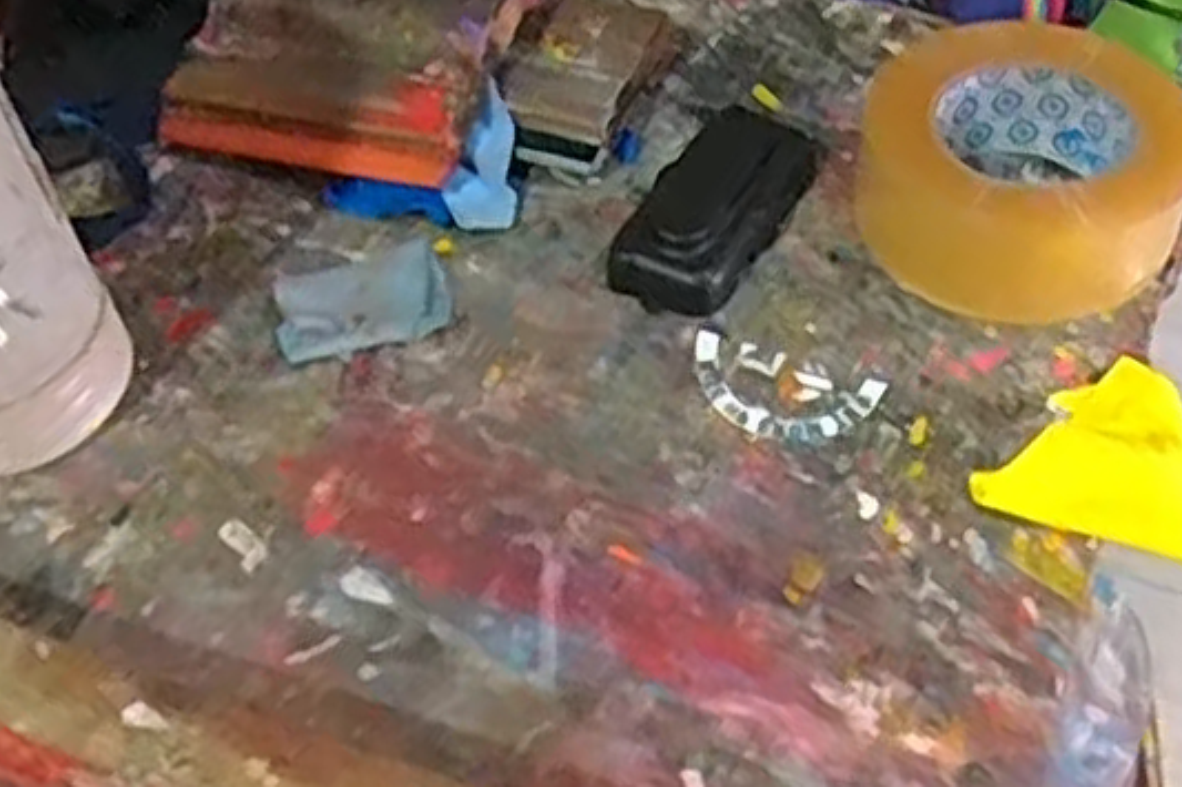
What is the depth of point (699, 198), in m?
0.555
